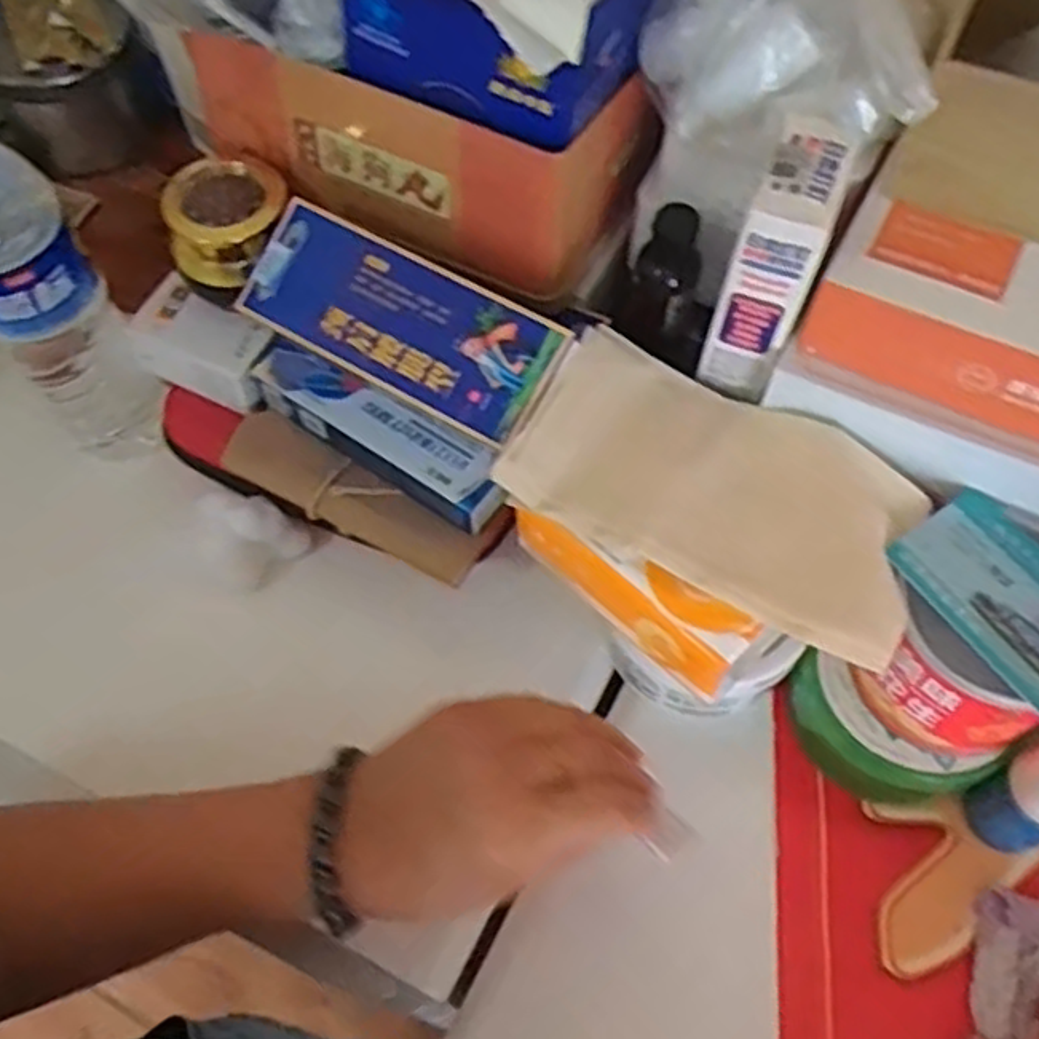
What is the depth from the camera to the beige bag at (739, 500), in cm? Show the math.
Edge pixels: (509, 436), (906, 623)
Real size across the view ≈ 18.3 cm
Size in pixels = √((906 − 509)² + (623 − 436)²) = 439 px
Focal length ≈ 970 px
Distance from the camera = focal length × real size ÷ size in pixels = 970 × 18.3 ÷ 439 = 40.4 cm
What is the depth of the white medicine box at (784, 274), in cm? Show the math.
Edge pixels: (830, 124), (722, 393)
Real size across the view ≈ 12.1 cm
Size in pixels = √((830 − 722)² + (393 − 124)²) = 290 px
Distance from the camera = focal length × real size ÷ size in pixels = 970 × 12.1 ÷ 290 = 40.5 cm
